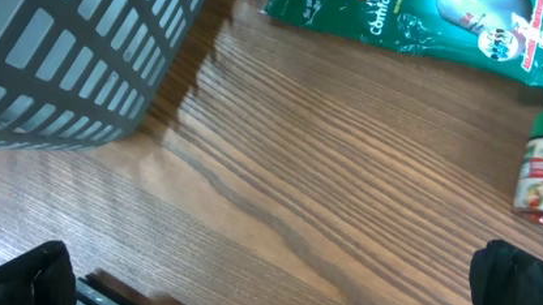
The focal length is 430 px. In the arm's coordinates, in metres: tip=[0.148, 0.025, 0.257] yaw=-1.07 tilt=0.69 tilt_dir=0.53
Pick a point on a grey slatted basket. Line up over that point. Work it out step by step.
Grey slatted basket: at (30, 73)
Going straight down, the gripper lands at: (284, 230)
Offset right in the image ~ -0.112 m
Offset up in the image ~ 0.072 m
Image right, in the arm's axes = (cos(yaw), sin(yaw)) = (cos(-1.07), sin(-1.07)) = (0.480, -0.877)
Image up, in the arm's axes = (-sin(yaw), cos(yaw)) = (0.877, 0.480)
Move = offset right * image right + offset up * image up = -0.112 * (0.480, -0.877) + 0.072 * (0.877, 0.480) = (0.009, 0.133) m
Goal = tip + move = (0.148, 0.025) + (0.009, 0.133) = (0.157, 0.158) m
Distance to move = sqrt(0.009**2 + 0.133**2) = 0.133 m
Already lined up (within 0.02 m)? 0.133 >= 0.02, so no
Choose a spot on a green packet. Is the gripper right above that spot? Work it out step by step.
Green packet: at (503, 8)
Going straight down, the gripper lands at: (284, 230)
Offset right in the image ~ 0.190 m
Offset up in the image ~ 0.189 m
Image right, in the arm's axes = (cos(yaw), sin(yaw)) = (cos(-1.07), sin(-1.07)) = (0.480, -0.877)
Image up, in the arm's axes = (-sin(yaw), cos(yaw)) = (0.877, 0.480)
Move = offset right * image right + offset up * image up = 0.190 * (0.480, -0.877) + 0.189 * (0.877, 0.480) = (0.257, -0.076) m
Goal = tip + move = (0.148, 0.025) + (0.257, -0.076) = (0.405, -0.051) m
Distance to move = sqrt(0.257**2 + (-0.076)**2) = 0.268 m
Lined up (within 0.02 m)? 0.268 >= 0.02, so no
